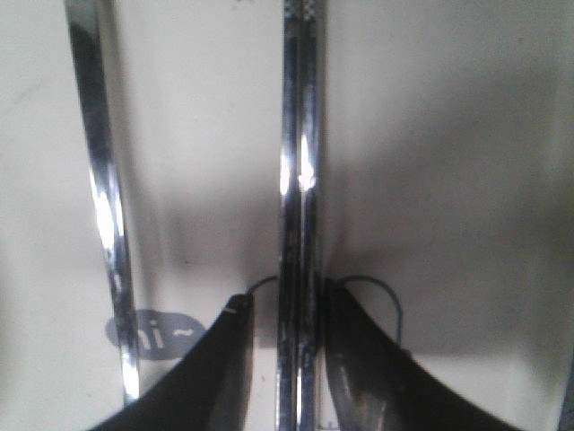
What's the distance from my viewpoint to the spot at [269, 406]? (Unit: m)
0.142 m
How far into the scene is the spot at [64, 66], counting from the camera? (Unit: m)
0.115 m
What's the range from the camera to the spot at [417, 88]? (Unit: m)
0.107 m
